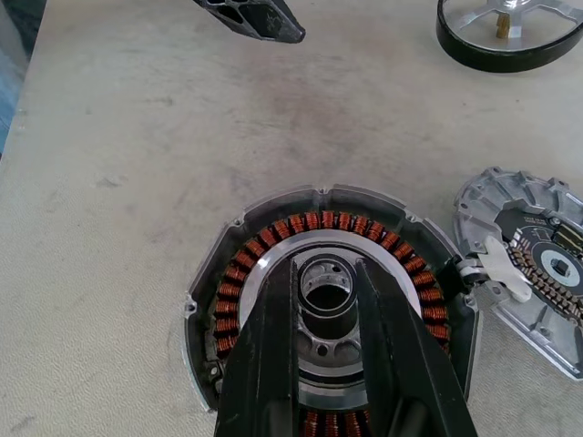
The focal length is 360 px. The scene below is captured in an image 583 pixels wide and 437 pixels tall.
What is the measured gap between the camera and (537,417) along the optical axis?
0.120 metres

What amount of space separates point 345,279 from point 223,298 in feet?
0.144

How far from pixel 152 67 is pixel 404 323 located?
9.06 inches

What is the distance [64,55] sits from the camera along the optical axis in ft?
0.796

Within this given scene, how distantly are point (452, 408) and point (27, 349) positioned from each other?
0.491 ft

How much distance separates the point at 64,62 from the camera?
0.784ft

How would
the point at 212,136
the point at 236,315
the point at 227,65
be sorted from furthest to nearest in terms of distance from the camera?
the point at 227,65 > the point at 212,136 > the point at 236,315

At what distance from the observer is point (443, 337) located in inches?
4.49

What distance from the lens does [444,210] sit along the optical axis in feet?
0.541

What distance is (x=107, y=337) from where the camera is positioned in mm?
138

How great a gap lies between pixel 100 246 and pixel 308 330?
109 millimetres

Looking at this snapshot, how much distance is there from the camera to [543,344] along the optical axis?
0.355 ft

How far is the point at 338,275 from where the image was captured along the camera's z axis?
11.0 centimetres

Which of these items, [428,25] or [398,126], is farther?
[428,25]

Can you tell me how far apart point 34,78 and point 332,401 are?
261 mm

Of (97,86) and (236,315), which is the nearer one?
(236,315)

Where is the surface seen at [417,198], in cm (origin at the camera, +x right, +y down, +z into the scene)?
(6.1, -1.0, 17.0)

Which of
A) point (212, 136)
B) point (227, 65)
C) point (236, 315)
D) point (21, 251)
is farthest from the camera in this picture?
point (227, 65)

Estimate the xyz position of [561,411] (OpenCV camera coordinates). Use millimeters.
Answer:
(92, 65, 121)

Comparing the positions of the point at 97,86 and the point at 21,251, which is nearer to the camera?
the point at 21,251

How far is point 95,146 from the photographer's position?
0.196 m

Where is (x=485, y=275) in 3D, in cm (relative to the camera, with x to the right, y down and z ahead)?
(6.3, 1.8, 11.5)

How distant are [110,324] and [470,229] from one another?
14.1 centimetres
